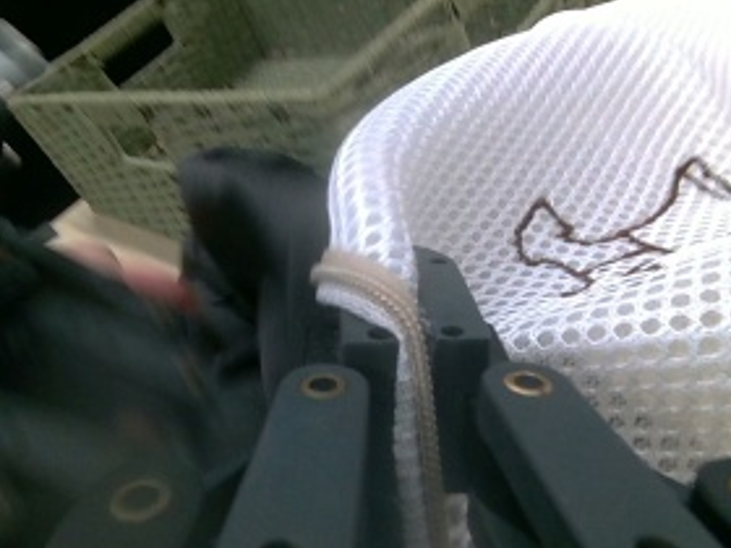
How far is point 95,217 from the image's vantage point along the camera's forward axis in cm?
51.5

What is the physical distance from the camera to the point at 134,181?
39.2cm

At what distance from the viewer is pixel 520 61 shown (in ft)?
0.59

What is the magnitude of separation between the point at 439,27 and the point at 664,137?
0.10 m

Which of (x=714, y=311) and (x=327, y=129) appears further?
(x=327, y=129)

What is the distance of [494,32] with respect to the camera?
272mm

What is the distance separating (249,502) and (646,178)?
0.603 ft

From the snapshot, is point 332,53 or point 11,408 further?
point 332,53

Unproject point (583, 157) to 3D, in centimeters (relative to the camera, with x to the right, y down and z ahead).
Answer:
(7.1, -3.8, 18.7)

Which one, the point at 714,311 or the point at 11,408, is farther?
the point at 11,408

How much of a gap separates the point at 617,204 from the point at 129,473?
17.4 cm

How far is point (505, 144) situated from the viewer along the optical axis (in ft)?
0.57

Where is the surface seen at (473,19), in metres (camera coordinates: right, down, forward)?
(0.049, -0.115, 0.254)

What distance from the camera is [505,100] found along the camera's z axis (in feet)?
0.58

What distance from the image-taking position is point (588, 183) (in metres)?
0.19

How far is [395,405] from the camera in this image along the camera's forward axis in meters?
0.08

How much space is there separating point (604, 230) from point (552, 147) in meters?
0.03
